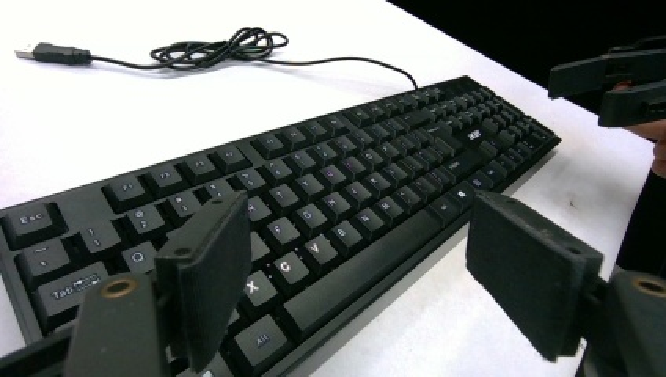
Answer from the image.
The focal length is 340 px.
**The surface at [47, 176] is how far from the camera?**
The surface at [47, 176] appears at a camera distance of 186 millimetres.

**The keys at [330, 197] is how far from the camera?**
The keys at [330, 197] appears at a camera distance of 200 millimetres.

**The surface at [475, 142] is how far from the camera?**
The surface at [475, 142] appears at a camera distance of 300 millimetres.

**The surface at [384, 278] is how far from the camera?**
The surface at [384, 278] appears at a camera distance of 177 millimetres.

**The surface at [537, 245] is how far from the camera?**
The surface at [537, 245] appears at a camera distance of 73 millimetres.

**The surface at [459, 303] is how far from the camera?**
The surface at [459, 303] appears at a camera distance of 196 millimetres.

